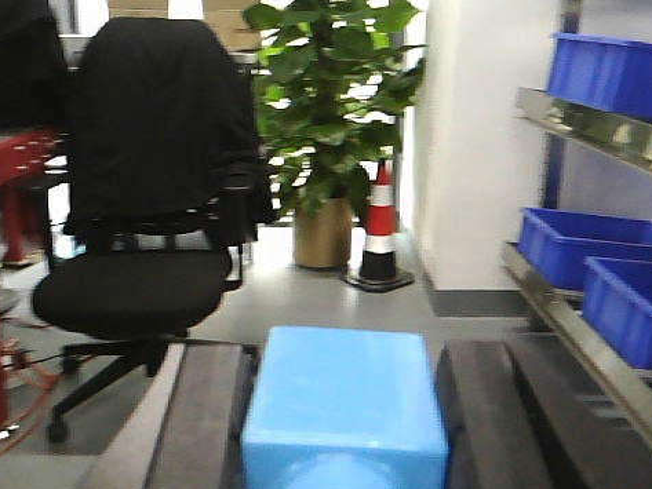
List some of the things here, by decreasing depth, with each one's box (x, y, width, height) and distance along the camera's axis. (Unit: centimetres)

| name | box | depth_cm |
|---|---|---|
| traffic cone | [343, 160, 71, 132] | 282.6 |
| black office chair | [32, 18, 241, 424] | 209.3 |

